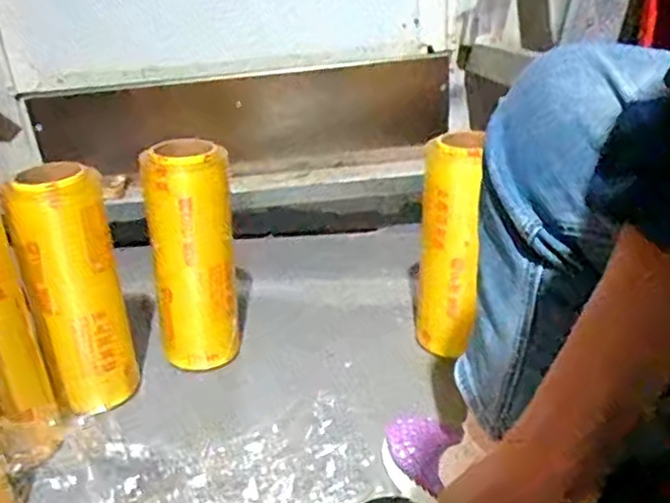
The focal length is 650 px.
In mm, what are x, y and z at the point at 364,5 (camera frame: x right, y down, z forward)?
(47, -398, 1065)

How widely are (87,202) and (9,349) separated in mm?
189

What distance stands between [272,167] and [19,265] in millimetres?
641

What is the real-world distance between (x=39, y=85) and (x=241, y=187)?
40.2cm

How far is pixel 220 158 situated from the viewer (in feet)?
2.660

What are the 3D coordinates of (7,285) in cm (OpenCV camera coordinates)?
(-36.3, 3.7, 71.1)

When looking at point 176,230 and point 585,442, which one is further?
point 176,230

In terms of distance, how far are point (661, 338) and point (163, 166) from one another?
605mm

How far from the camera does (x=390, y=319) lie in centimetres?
106.6

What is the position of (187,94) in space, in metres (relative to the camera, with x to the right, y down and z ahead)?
(-0.336, -0.359, 1.486)

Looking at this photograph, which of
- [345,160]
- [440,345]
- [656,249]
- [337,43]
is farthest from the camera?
[345,160]

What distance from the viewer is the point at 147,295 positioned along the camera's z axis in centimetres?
106.9

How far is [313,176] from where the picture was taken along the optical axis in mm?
1204

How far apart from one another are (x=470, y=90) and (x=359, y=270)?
377 millimetres

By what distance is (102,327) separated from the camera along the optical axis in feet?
2.687

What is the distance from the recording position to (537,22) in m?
1.140

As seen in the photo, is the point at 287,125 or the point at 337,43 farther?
the point at 287,125

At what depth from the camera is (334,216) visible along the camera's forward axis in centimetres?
123.3

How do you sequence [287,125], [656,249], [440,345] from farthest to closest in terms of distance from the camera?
[287,125] > [440,345] > [656,249]

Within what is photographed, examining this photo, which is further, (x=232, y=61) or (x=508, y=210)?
(x=232, y=61)

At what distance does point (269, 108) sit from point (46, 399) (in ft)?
3.935

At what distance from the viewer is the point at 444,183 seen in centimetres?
83.6

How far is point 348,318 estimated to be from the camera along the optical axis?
108.0 centimetres
